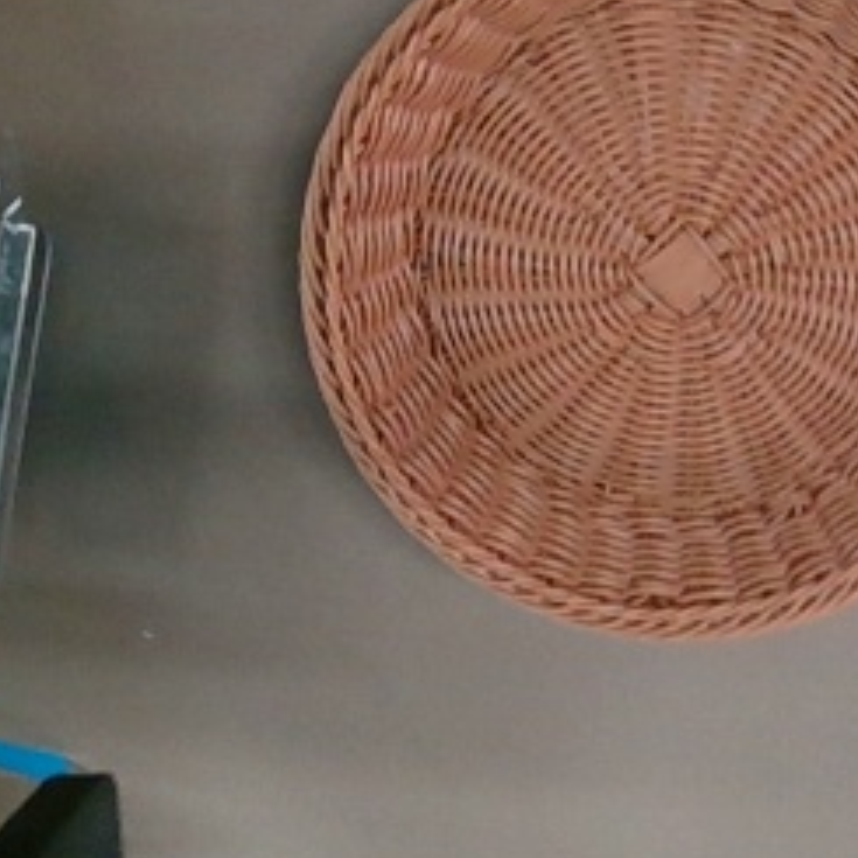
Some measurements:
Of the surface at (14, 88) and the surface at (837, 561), the surface at (837, 561) is higher.
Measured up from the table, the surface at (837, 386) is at 1.7 cm.
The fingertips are 42.0 cm off the table.
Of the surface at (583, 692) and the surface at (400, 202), the surface at (400, 202) is higher.
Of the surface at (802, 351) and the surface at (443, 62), the surface at (802, 351) is lower.
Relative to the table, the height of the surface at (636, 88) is 1.5 cm.
